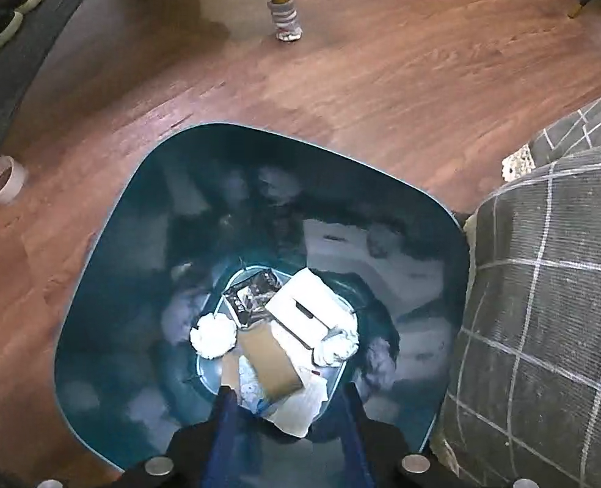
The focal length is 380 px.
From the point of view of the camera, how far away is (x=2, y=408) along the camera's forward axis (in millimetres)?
427

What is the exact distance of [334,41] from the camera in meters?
0.630

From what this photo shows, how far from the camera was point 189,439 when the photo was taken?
8.3cm

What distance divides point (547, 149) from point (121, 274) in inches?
12.92

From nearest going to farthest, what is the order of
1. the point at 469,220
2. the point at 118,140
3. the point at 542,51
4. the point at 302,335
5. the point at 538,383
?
the point at 538,383 < the point at 469,220 < the point at 302,335 < the point at 118,140 < the point at 542,51

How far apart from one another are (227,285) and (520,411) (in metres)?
0.402

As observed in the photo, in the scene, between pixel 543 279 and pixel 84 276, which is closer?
pixel 543 279

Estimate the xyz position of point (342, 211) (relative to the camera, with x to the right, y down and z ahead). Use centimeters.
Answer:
(3.3, -2.7, 29.8)

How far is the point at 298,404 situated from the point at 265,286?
148 mm

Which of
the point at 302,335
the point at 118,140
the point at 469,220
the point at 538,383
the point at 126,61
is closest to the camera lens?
the point at 538,383

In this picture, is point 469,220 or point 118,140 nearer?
point 469,220

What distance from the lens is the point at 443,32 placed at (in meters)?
0.660

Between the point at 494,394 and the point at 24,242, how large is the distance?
662 mm

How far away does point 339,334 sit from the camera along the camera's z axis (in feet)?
1.412

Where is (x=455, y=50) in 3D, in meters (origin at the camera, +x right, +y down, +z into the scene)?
(0.312, -0.403, 0.645)

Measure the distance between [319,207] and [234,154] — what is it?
86 mm

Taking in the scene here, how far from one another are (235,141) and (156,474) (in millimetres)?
218

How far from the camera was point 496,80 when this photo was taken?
0.628 meters

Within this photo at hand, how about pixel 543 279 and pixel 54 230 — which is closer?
pixel 543 279

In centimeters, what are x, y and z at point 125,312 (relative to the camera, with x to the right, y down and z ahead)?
(-13.6, 5.0, 26.6)

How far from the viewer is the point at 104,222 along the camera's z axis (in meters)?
0.516

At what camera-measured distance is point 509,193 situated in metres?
0.145

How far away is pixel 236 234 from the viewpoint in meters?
0.421
